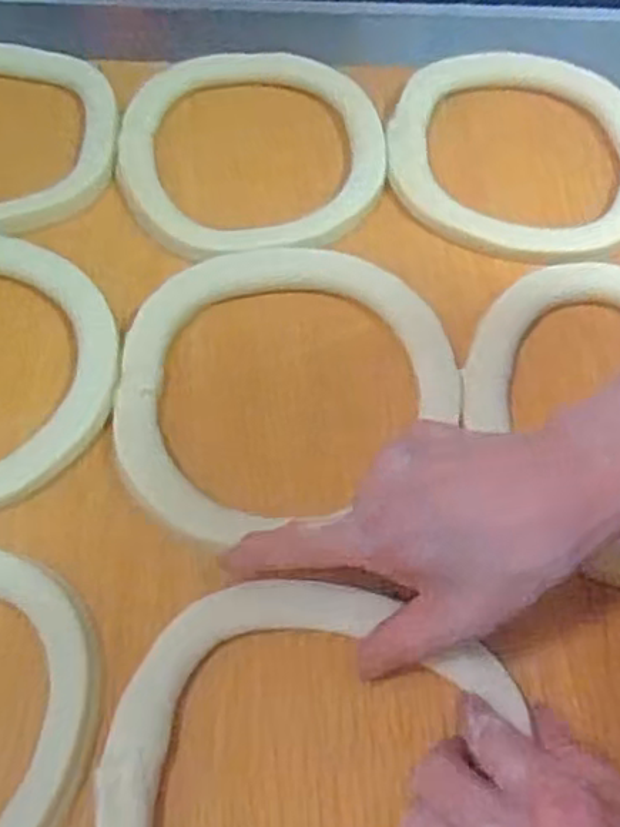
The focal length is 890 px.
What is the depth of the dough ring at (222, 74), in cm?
55.3
